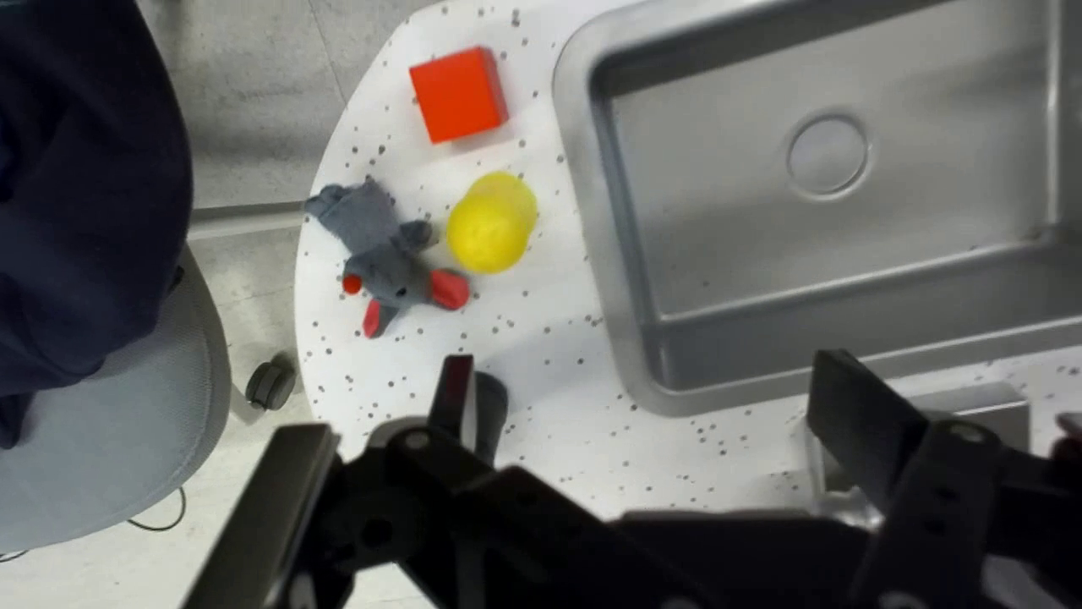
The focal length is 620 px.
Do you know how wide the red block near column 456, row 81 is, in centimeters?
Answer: It's about 3.2 centimeters across.
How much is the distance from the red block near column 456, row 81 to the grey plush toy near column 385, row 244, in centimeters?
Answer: 7.7 centimeters or so.
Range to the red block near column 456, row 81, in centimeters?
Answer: It's about 23.7 centimeters away.
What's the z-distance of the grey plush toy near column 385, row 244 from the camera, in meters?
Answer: It's about 0.271 meters away.
